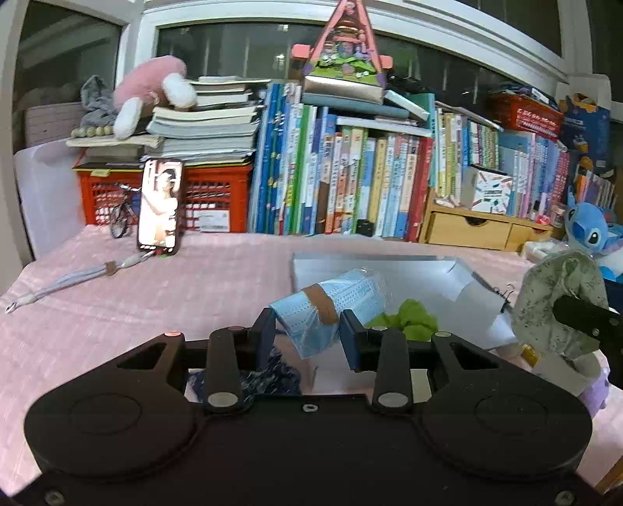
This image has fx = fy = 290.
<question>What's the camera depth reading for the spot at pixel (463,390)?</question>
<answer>5.7 centimetres</answer>
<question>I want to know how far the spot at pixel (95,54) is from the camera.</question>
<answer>41.6 centimetres</answer>
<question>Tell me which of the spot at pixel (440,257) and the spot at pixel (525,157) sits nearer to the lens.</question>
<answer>The spot at pixel (440,257)</answer>
